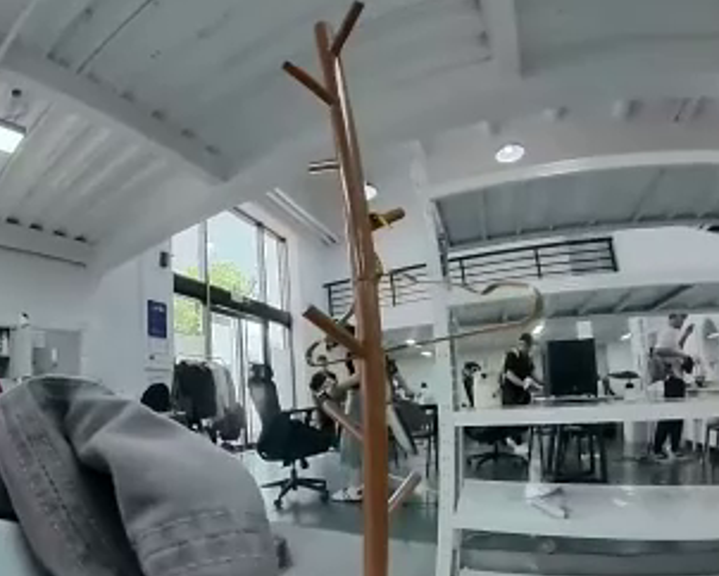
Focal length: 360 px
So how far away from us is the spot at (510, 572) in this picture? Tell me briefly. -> Somewhere near 1.47 m.
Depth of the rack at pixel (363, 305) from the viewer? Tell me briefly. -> That's 0.47 m.
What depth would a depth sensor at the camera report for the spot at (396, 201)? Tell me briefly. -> It's about 7.86 m away.
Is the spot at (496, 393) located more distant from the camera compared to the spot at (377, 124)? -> no
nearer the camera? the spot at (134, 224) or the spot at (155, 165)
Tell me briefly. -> Should be the spot at (155, 165).
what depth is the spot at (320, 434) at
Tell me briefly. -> Depth: 2.61 m.
